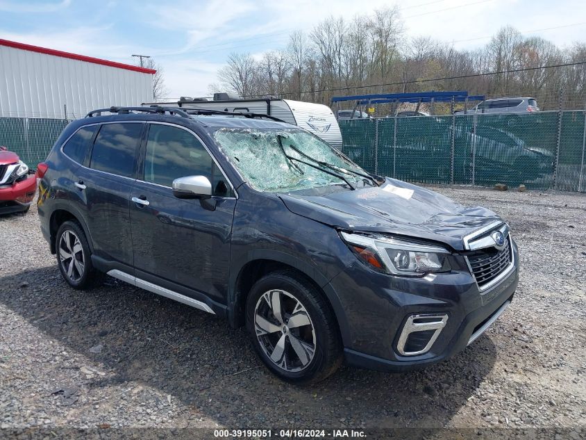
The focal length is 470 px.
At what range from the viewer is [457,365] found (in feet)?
11.6

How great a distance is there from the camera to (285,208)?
3.15 meters

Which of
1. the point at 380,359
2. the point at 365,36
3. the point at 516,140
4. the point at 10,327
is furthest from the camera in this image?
the point at 365,36

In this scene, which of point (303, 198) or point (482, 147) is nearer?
point (303, 198)

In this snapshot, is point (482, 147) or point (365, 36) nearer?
point (482, 147)

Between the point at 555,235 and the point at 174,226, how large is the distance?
654 cm

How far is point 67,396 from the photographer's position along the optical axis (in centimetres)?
312

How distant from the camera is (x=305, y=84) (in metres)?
47.8

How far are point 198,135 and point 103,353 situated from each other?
1.89m

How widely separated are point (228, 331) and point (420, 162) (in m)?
12.5

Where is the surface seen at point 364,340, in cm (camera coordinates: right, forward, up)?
(43, 282, -72)

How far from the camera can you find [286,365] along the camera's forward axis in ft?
10.6

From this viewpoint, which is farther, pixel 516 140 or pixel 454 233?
pixel 516 140

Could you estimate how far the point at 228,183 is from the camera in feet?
11.4

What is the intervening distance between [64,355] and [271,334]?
1.69 metres

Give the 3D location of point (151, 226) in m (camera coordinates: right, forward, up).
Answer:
(-1.18, 3.89, -0.05)

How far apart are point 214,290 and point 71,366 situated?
1207mm

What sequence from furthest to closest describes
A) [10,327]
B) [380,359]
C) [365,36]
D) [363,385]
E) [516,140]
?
[365,36], [516,140], [10,327], [363,385], [380,359]

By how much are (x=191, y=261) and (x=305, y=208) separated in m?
1.11

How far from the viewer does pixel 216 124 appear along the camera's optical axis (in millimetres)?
3907

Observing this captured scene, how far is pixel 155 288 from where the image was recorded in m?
3.96

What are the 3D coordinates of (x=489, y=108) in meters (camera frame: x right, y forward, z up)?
(10.91, 25.98, 6.22)

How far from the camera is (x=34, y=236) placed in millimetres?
7640
